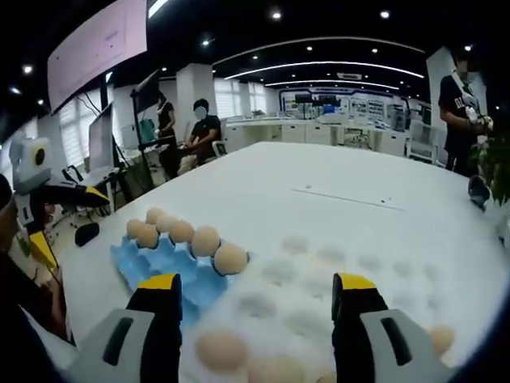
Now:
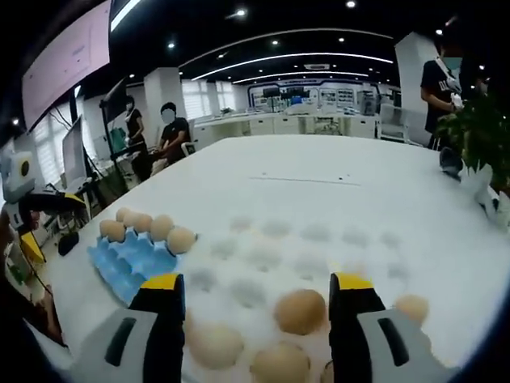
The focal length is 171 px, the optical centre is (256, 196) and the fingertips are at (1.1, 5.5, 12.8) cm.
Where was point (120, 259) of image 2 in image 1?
[153, 271]
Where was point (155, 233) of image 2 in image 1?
[198, 246]
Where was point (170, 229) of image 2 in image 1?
[217, 245]
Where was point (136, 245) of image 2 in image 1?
[172, 255]
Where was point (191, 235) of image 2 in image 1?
[241, 252]
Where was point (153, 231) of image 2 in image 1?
[196, 244]
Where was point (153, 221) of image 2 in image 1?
[196, 232]
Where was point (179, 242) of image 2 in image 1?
[227, 260]
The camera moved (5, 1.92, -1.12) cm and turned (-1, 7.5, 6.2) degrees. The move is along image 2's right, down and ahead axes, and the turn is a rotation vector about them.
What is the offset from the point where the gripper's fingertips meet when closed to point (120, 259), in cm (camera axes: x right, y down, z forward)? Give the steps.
Same point in image 1: (153, 271)
Lens distortion: too large to triangulate
Depth ≈ 17.5 cm
Right of the camera ≈ -19.8 cm
Down from the camera ≈ 9.1 cm
From the fingertips = (right, down, depth) - fingertips = (-19.8, 9.1, 17.5) - (1.1, 5.5, 12.8) = (-20.9, 3.6, 4.7) cm
If I closed now, would that point be between the fingertips? no
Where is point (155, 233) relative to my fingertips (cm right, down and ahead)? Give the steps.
Same point in image 1: (198, 246)
Lens distortion: too large to triangulate
Depth ≈ 21.9 cm
Right of the camera ≈ -15.1 cm
Down from the camera ≈ 5.5 cm
From the fingertips = (right, down, depth) - fingertips = (-15.1, 5.5, 21.9) - (1.1, 5.5, 12.8) = (-16.2, 0.0, 9.1) cm
If I closed now, would that point be between the fingertips? no
